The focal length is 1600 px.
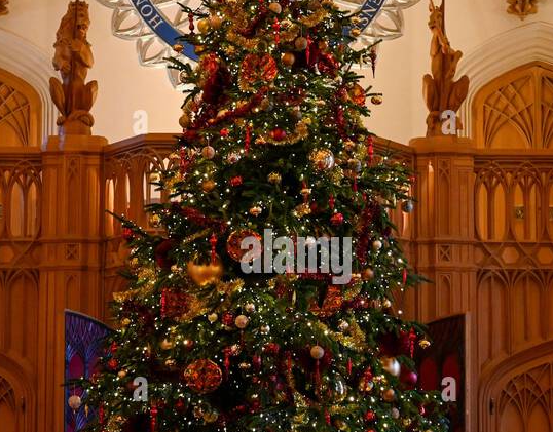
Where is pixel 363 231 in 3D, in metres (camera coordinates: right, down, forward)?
(0.54, 0.10, 10.00)

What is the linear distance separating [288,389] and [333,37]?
7.53 feet

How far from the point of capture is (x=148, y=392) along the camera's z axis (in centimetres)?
962

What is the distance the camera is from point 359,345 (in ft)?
31.6

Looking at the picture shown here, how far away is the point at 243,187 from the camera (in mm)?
9841

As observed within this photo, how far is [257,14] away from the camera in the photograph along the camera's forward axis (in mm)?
10087

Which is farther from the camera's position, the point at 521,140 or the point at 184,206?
the point at 521,140

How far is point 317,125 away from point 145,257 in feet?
4.45

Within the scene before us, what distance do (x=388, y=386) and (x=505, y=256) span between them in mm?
3271

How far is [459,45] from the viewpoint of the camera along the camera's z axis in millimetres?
15532

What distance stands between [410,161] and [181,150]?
10.2ft

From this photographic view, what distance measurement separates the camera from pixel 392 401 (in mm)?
10005

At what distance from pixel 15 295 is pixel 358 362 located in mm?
3901

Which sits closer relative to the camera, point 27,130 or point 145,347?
point 145,347

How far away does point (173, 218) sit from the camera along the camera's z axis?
32.7ft

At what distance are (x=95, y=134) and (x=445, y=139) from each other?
3283 mm

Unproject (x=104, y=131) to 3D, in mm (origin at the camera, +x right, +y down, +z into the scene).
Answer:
(-1617, -789, 15166)

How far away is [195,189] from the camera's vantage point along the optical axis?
32.5 ft

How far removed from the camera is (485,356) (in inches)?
501

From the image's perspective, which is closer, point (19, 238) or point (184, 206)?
point (184, 206)

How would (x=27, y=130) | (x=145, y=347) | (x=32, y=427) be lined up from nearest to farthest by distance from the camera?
(x=145, y=347) < (x=32, y=427) < (x=27, y=130)

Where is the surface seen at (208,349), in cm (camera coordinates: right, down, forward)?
(-41, 79, 950)

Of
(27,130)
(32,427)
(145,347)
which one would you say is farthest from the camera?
(27,130)
